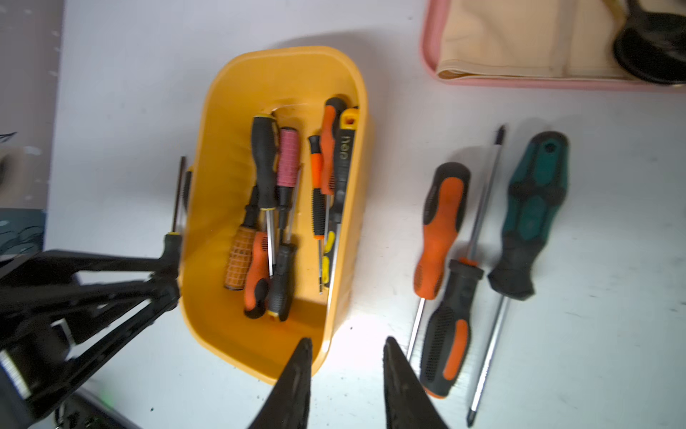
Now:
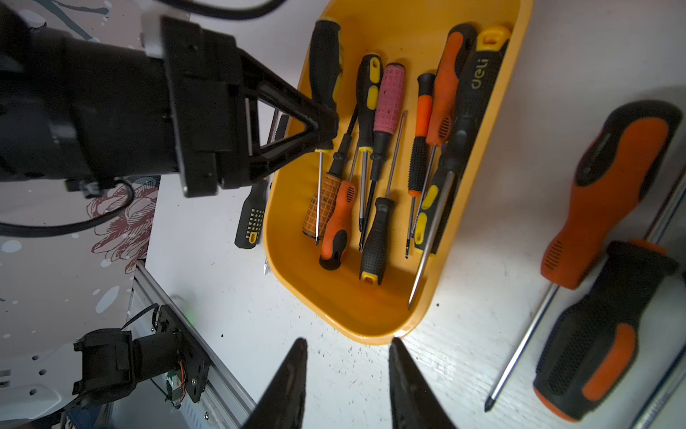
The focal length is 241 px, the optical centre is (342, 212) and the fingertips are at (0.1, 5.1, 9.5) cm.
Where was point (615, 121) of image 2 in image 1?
[436, 177]
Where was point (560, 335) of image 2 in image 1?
[428, 337]
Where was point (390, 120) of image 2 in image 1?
[288, 176]
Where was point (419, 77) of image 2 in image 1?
[309, 137]
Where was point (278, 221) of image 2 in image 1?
[196, 280]
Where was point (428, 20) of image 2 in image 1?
[308, 91]
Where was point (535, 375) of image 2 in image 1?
[419, 370]
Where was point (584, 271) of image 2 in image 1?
[437, 285]
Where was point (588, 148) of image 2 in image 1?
[427, 195]
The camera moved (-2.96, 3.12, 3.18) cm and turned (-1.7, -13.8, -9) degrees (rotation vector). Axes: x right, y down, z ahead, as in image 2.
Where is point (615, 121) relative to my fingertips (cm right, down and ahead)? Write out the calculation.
Same point in image 1: (436, 177)
Lens distortion: small
With the camera's turn undone = (436, 177) rotated by (1.7, 13.8, 9) degrees = (518, 187)
Parallax in x = 518 − 615 = -97 px
Pixels from centre = 518 − 342 = 176 px
Depth = (focal length × move right − pixels from centre × move ahead) / parallax = (241 × (-2.96) − 176 × 3.18) / (-97) = (-713.36 − 559.68) / (-97) = -1273.04 / (-97) = 13.1 cm
Right of the camera ≈ 14.9 cm
Down from the camera ≈ -4.7 cm
Offset = (right, down, depth) − fingertips = (14.9, -4.7, 13.1) − (0.1, 5.1, 9.5) = (14.8, -9.8, 3.6) cm
Would closing now pinch that exact spot? no
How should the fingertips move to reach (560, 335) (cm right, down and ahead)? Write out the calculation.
Same point in image 1: (428, 337)
Lens distortion: small
With the camera's turn undone = (428, 337) rotated by (1.7, 13.8, 9) degrees = (475, 360)
Parallax in x = 475 − 560 = -85 px
Pixels from centre = 475 − 342 = 133 px
Depth = (focal length × move right − pixels from centre × move ahead) / parallax = (241 × (-2.96) − 133 × 3.18) / (-85) = (-713.36 − 422.94) / (-85) = -1136.3 / (-85) = 13.4 cm
Right of the camera ≈ 12.2 cm
Down from the camera ≈ 6.4 cm
Offset = (right, down, depth) − fingertips = (12.2, 6.4, 13.4) − (0.1, 5.1, 9.5) = (12.1, 1.3, 3.9) cm
Would closing now pinch that exact spot? no
